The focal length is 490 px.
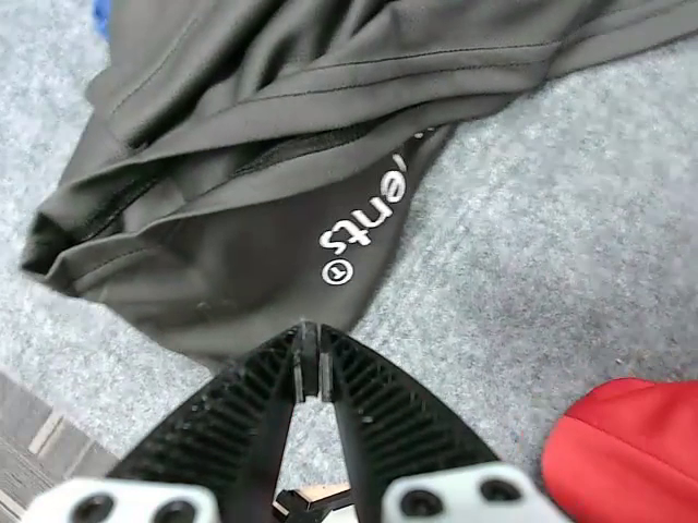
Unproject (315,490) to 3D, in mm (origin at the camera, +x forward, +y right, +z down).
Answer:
(237, -10, 112)

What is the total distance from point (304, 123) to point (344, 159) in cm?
1.9

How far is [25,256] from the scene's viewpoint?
0.521 ft

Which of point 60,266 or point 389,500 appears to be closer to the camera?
point 389,500

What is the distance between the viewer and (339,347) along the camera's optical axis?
0.119 meters

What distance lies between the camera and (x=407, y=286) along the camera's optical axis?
0.740ft

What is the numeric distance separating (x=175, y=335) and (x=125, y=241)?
0.060 m

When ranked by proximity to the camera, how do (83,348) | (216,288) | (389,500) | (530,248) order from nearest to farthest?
1. (389,500)
2. (216,288)
3. (530,248)
4. (83,348)

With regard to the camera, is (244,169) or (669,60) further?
(669,60)

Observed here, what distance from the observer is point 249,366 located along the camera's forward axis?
0.110m

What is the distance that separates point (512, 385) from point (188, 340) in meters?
0.143

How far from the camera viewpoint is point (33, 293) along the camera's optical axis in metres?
0.249

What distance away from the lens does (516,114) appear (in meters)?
0.213

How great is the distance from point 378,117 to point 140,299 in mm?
105

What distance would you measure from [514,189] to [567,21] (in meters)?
0.067

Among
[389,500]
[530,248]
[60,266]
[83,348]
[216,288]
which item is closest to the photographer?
[389,500]

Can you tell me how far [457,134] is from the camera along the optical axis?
217 millimetres

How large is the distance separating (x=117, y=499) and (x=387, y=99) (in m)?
0.143

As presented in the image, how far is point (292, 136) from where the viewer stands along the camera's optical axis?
0.503ft

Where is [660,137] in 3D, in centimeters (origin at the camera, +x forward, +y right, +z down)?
(20.8, 13.5, -4.9)

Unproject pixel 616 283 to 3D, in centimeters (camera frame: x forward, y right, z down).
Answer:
(21.5, 12.1, 1.2)

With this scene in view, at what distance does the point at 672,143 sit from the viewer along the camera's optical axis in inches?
8.17
